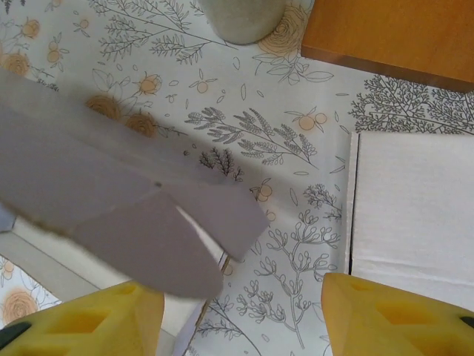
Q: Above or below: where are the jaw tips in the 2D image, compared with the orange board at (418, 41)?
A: The jaw tips appear below the orange board at (418, 41) in the 2D image.
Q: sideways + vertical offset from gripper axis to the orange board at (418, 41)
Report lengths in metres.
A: That's 0.120 metres to the right and 0.074 metres up.
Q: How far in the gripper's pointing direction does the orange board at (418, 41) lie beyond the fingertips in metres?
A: The orange board at (418, 41) is 0.141 metres ahead.
